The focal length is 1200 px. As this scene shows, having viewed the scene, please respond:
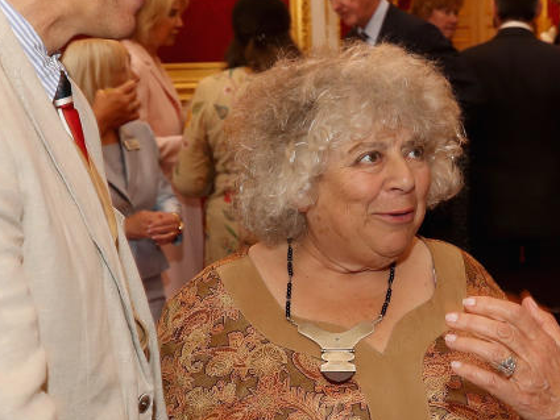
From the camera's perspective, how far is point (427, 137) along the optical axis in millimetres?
2349

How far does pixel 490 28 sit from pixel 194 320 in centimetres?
1363

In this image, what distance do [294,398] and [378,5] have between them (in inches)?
147

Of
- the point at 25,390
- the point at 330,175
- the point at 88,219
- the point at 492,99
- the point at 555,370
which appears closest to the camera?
the point at 25,390

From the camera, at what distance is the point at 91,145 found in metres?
1.61

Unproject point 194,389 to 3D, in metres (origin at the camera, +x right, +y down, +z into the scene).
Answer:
(-0.15, 0.31, 2.08)

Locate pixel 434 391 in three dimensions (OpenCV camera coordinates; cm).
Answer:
(26, 31, 202)

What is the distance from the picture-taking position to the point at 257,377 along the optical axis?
6.74 ft

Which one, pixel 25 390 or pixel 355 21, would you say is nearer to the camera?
pixel 25 390

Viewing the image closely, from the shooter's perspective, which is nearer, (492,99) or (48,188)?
(48,188)

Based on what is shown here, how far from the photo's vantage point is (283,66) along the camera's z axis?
8.08 ft

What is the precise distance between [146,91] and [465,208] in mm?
1431

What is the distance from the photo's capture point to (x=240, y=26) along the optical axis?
16.4ft

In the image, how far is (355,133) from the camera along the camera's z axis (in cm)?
228

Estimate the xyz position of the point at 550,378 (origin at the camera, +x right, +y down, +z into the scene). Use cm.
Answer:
(35, 22, 155)

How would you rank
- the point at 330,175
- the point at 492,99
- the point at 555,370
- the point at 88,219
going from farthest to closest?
the point at 492,99, the point at 330,175, the point at 555,370, the point at 88,219

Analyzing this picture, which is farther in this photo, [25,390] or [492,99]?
[492,99]

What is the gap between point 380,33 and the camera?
5358 millimetres

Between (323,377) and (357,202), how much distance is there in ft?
1.16

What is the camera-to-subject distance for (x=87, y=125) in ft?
5.37

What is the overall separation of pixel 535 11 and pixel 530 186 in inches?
34.9

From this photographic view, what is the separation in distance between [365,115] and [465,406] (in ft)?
1.96

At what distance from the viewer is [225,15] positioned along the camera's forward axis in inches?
276
